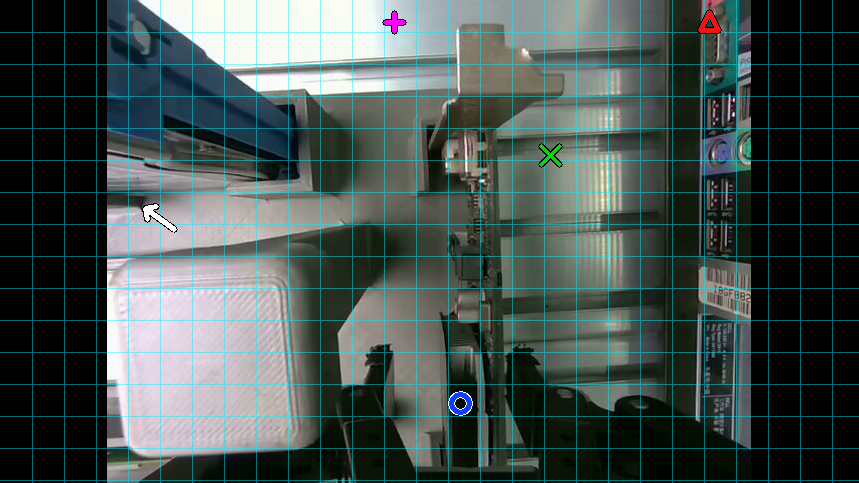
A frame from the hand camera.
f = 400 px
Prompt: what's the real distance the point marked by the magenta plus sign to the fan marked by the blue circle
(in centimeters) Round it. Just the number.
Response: 17

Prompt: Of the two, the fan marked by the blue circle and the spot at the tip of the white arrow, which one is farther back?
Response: spot at the tip of the white arrow

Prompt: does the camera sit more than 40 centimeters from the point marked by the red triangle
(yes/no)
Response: No

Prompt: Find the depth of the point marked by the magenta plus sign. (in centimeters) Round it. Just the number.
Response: 19

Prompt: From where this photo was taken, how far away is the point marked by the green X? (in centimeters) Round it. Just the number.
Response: 19

